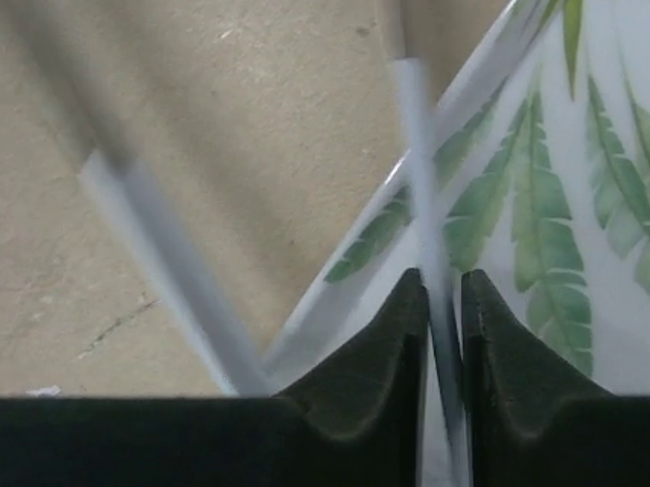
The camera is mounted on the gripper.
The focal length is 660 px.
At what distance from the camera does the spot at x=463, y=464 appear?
In camera coordinates, the spot at x=463, y=464 has a depth of 16.9 cm.

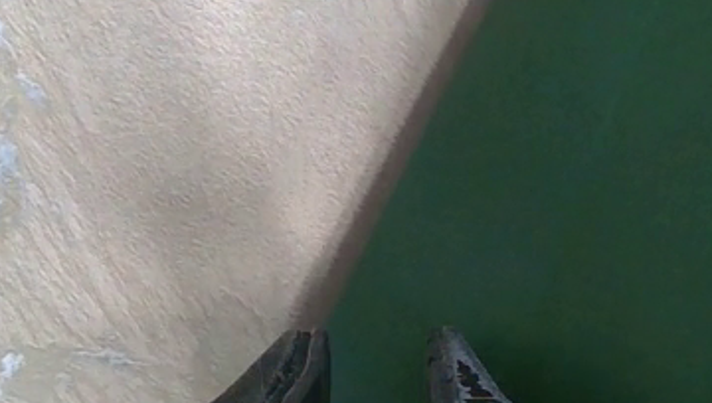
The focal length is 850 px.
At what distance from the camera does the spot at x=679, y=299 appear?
In camera coordinates, the spot at x=679, y=299 has a depth of 13.1 cm.

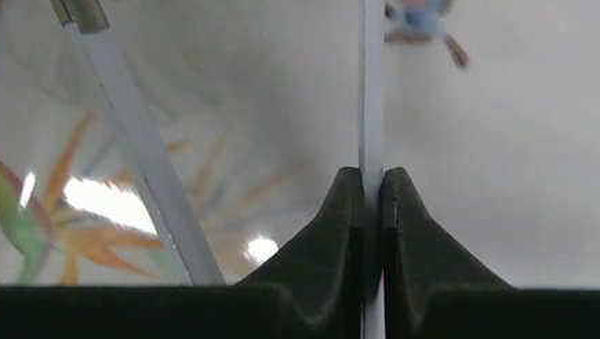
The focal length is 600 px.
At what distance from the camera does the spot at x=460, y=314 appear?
In camera coordinates, the spot at x=460, y=314 has a depth of 3.4 cm.

